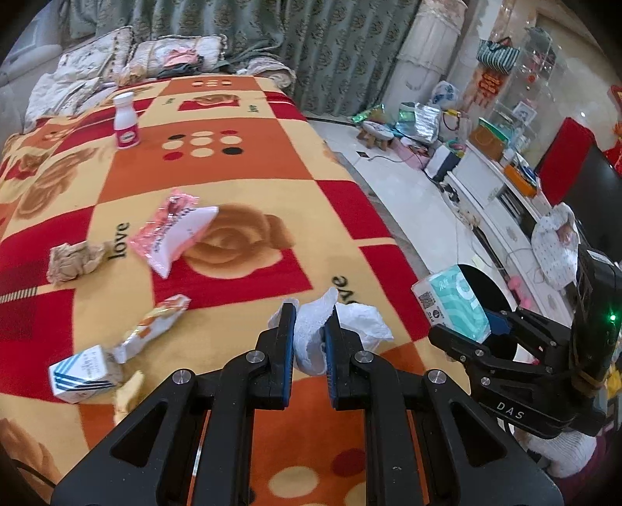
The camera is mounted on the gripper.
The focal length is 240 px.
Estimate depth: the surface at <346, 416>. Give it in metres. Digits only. 0.169
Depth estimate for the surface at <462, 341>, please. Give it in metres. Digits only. 0.134
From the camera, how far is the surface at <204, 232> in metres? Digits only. 0.240
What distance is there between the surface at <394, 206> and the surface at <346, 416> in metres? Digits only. 1.249
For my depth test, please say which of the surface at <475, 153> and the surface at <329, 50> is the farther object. surface at <329, 50>
